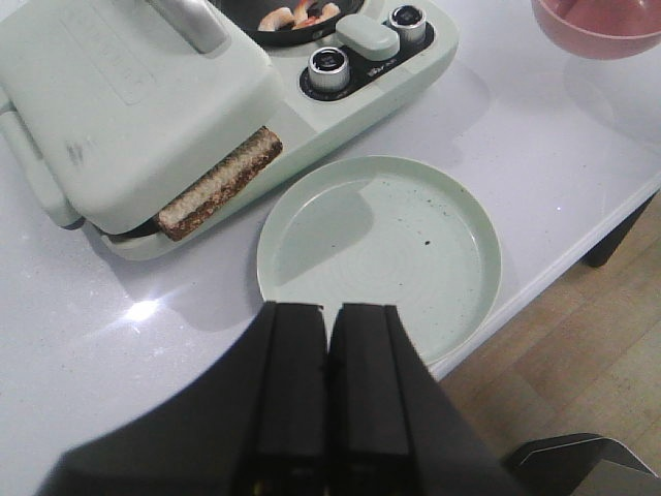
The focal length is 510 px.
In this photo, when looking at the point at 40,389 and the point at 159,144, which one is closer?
the point at 159,144

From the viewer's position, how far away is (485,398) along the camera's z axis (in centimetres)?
107.1

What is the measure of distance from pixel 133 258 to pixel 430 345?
0.735ft

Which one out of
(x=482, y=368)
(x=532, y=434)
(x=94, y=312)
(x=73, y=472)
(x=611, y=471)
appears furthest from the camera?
(x=482, y=368)

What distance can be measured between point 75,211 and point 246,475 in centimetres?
32.8

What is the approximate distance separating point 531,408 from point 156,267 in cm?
91.4

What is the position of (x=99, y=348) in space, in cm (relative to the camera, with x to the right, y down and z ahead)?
(-17.4, 9.3, 38.2)

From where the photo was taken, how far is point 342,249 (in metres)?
0.405

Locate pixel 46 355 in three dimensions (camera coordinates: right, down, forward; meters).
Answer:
(-0.212, 0.098, 0.381)

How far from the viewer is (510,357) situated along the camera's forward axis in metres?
1.112

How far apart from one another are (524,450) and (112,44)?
3.267 ft

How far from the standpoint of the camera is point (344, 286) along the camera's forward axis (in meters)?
0.389

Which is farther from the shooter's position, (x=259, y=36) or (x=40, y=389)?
(x=259, y=36)

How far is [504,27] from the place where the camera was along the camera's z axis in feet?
1.749

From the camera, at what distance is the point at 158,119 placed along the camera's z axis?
13.25 inches

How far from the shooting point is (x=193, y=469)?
2.46 inches

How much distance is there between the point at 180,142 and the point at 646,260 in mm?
1219

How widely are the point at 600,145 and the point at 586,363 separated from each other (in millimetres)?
803

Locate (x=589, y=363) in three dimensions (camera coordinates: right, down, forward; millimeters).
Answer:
(551, 295, 1092)

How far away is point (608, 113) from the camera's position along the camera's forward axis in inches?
18.34

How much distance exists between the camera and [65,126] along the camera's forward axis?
0.355 metres

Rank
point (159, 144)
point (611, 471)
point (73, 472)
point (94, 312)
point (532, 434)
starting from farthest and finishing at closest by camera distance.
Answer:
point (532, 434) > point (611, 471) > point (94, 312) > point (159, 144) > point (73, 472)
